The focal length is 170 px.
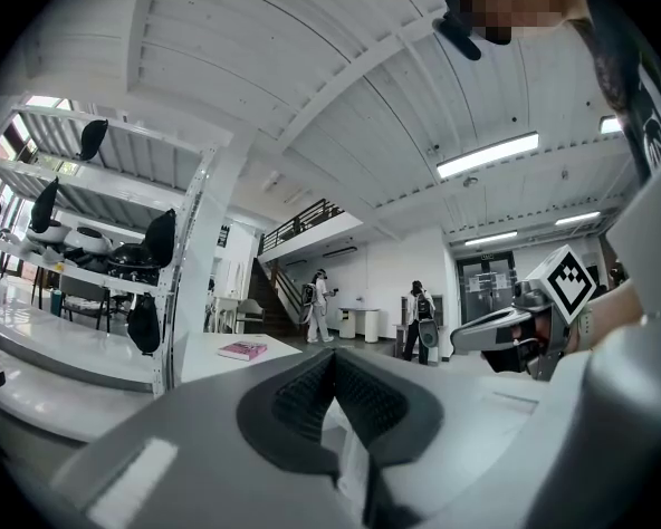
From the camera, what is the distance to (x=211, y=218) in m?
1.204

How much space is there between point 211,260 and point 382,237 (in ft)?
12.996

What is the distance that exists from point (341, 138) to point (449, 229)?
3426 mm

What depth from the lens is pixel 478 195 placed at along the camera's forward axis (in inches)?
90.35

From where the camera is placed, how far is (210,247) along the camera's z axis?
1179 millimetres

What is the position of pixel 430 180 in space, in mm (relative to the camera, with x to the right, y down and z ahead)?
(1522, -1308, 2199)

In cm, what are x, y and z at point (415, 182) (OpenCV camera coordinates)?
(132.4, -129.4, 231.2)

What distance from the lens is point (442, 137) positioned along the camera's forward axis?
1482 mm

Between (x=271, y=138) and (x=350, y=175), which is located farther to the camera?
(x=350, y=175)

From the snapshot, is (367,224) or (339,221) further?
(339,221)

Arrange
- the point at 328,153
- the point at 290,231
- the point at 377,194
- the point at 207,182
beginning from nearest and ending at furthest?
1. the point at 207,182
2. the point at 328,153
3. the point at 377,194
4. the point at 290,231

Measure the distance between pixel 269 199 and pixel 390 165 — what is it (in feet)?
20.749

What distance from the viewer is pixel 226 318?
3685 millimetres

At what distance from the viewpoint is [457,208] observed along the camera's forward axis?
2753mm

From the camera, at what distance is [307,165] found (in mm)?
2095

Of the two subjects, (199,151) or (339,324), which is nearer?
(199,151)

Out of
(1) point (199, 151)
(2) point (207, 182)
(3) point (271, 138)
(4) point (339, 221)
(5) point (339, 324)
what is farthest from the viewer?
(5) point (339, 324)

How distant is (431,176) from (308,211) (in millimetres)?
3900

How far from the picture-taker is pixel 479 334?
14.2 cm

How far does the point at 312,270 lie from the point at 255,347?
16.743 feet

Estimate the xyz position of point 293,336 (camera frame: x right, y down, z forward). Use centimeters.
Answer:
(-90.7, 172.9, 381.2)

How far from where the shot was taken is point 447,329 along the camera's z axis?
9.159 feet

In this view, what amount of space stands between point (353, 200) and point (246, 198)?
5.610 m
